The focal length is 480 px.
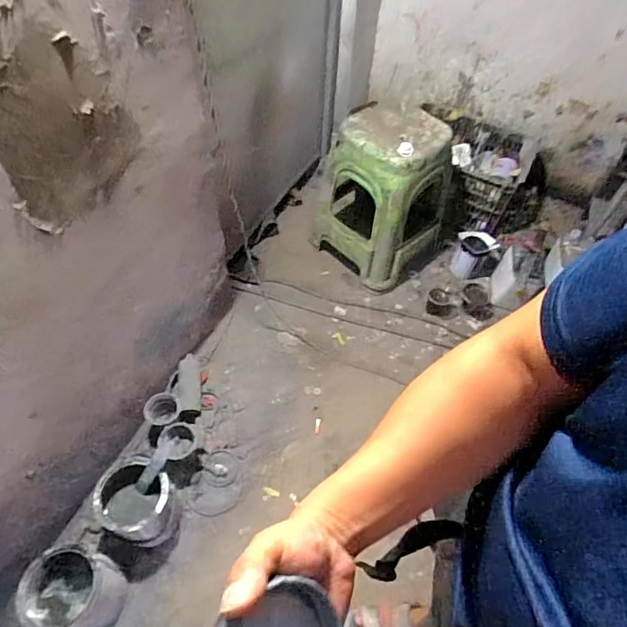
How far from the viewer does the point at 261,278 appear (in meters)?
1.800

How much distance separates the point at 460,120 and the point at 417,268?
0.761 meters

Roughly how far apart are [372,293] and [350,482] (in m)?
1.422

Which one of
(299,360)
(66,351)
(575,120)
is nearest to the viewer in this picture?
(66,351)

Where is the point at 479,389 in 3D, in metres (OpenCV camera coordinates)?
(0.128, 0.059, 0.368)

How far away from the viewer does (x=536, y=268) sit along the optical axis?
5.466ft

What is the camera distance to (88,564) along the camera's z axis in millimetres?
1069

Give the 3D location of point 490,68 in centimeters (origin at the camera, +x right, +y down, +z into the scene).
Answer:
(72.5, -100.3, 195.3)

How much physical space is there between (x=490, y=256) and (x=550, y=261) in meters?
0.219

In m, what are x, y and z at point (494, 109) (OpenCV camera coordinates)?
(0.773, -0.872, 2.038)

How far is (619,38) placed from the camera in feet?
5.634

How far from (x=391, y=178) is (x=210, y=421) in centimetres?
90.5

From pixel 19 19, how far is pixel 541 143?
1981mm

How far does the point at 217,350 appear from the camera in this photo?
155.0 centimetres

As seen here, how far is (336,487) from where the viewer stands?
0.376m

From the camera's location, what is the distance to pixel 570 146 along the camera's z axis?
2011 millimetres

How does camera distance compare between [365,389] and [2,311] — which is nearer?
[2,311]

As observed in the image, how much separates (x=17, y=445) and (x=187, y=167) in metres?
0.686

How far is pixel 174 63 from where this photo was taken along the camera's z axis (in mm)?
909

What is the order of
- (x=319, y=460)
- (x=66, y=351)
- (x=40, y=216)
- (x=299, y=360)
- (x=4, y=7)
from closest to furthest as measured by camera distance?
(x=4, y=7) < (x=40, y=216) < (x=66, y=351) < (x=319, y=460) < (x=299, y=360)

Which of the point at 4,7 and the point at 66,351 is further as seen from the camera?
the point at 66,351

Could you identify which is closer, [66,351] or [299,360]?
[66,351]

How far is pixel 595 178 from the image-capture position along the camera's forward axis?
194.7 cm
